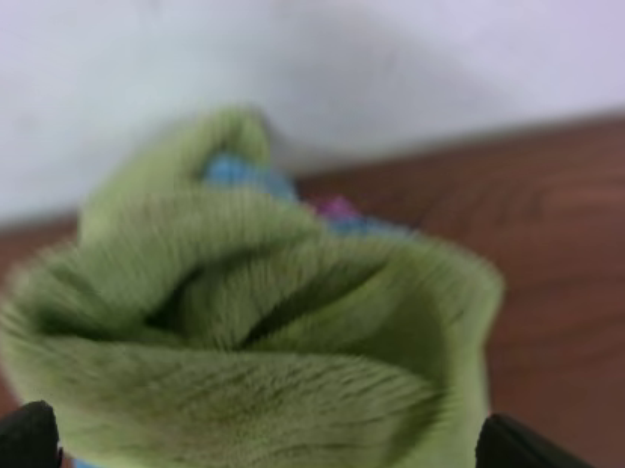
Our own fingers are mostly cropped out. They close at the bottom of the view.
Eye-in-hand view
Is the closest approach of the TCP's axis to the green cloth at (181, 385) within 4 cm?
yes
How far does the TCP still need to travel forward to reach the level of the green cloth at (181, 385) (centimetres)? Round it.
roughly 4 cm
